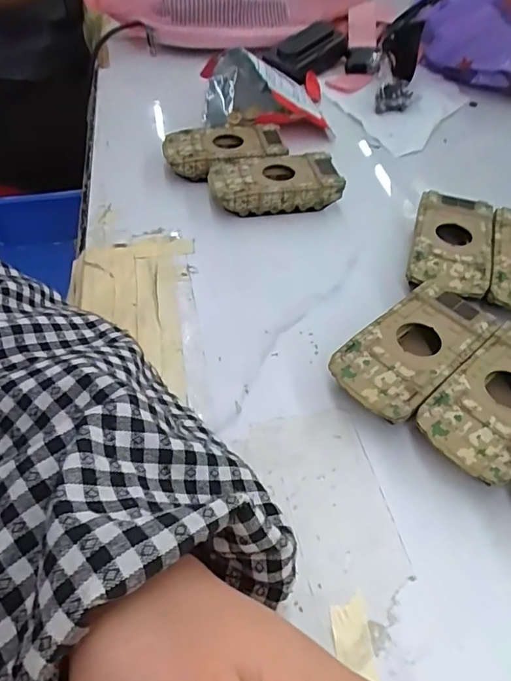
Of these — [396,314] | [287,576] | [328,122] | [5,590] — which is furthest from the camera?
[328,122]

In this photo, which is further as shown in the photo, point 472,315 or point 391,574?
point 472,315

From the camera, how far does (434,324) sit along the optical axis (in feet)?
0.93

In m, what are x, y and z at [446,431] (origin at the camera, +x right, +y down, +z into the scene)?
(0.092, 0.044, 0.242)

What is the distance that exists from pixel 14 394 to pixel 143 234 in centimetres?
20.8

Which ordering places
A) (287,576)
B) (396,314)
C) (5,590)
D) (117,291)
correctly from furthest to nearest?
(117,291) → (396,314) → (287,576) → (5,590)

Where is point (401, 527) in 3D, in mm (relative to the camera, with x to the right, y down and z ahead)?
(67, 86, 231)

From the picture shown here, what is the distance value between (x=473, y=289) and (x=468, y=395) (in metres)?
0.09

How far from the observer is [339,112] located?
49.5cm

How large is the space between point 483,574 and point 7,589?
18.8cm

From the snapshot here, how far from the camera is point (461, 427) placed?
24.3 cm

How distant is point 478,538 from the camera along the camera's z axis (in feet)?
0.75

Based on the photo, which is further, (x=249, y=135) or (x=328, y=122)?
(x=328, y=122)

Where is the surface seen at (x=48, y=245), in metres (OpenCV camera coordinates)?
(-0.290, -0.133, 0.706)

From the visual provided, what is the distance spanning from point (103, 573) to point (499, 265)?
11.70 inches

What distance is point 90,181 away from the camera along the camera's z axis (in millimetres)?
412

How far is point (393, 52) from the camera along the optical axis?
1.703 feet

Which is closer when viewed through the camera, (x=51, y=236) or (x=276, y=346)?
(x=276, y=346)

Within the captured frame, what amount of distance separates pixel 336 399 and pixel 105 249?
190mm

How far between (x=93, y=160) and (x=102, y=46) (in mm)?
209

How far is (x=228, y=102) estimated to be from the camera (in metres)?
0.48

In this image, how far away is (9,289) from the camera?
25.3 centimetres

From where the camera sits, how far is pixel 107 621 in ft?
0.39
